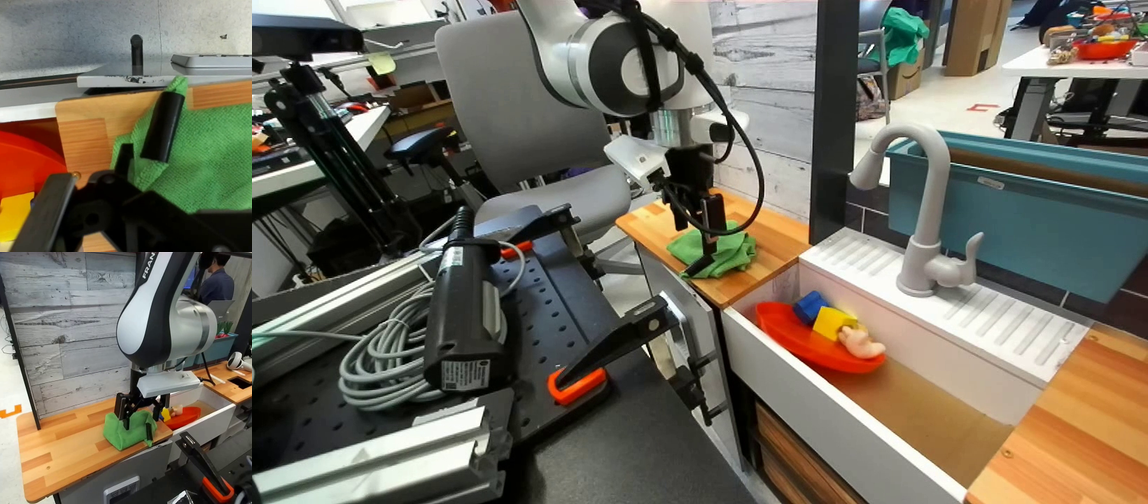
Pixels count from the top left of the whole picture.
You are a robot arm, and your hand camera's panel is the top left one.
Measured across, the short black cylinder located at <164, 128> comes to 2.0 cm.
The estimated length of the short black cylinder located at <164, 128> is 5.2 cm.
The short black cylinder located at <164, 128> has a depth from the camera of 19.3 cm.
